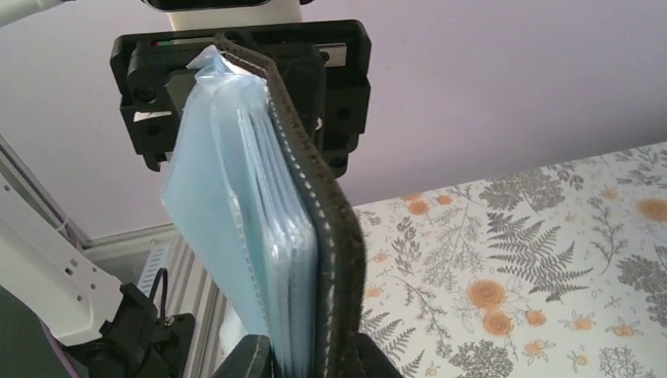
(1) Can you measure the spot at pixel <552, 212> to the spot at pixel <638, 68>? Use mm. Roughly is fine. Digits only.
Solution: 232
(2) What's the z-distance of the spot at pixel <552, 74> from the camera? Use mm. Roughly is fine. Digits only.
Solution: 621
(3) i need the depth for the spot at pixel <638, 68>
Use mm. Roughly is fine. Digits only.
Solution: 621
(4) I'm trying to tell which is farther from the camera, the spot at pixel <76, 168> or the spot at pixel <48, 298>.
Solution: spot at pixel <76, 168>
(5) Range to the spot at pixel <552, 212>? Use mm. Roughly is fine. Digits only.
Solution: 591
